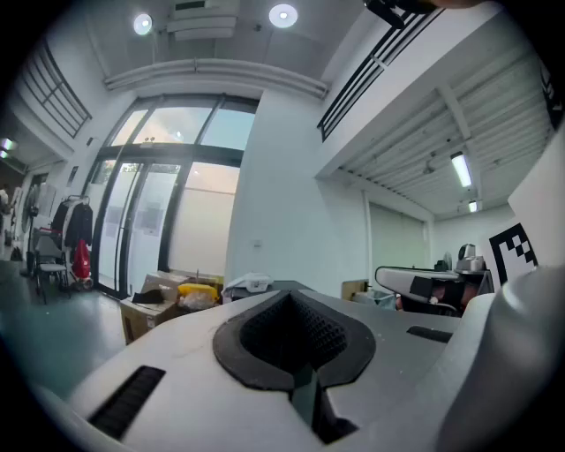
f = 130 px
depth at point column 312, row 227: 1.9 m.
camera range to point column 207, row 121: 2.0 m.
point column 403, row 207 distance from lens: 2.9 m.
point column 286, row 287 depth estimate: 1.0 m.
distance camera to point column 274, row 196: 1.8 m.
